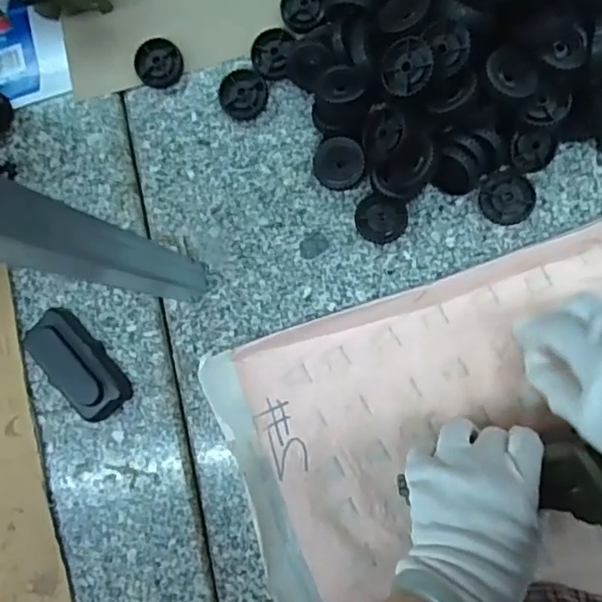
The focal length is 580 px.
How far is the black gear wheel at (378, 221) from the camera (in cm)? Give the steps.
Edge pixels: (354, 217), (408, 217)
True size ≈ 4.7 cm
Apparent size = 408 - 354 = 54 px
Distance = focal length × true size / apparent size = 580 × 4.7 / 54 = 50.5 cm
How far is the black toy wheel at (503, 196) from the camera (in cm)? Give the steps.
Edge pixels: (507, 168), (507, 225)
True size ≈ 4.8 cm
Apparent size = 225 - 168 = 57 px
Distance = focal length × true size / apparent size = 580 × 4.8 / 57 = 48.8 cm
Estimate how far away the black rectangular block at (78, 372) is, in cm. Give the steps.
Edge pixels: (39, 319), (120, 406)
True size ≈ 10.7 cm
Apparent size = √((120 - 39)² + (406 - 319)²) = 119 px
Distance = focal length × true size / apparent size = 580 × 10.7 / 119 = 52.2 cm
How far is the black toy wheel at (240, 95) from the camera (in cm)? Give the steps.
Edge pixels: (243, 68), (243, 121)
True size ≈ 4.7 cm
Apparent size = 121 - 68 = 53 px
Distance = focal length × true size / apparent size = 580 × 4.7 / 53 = 51.4 cm
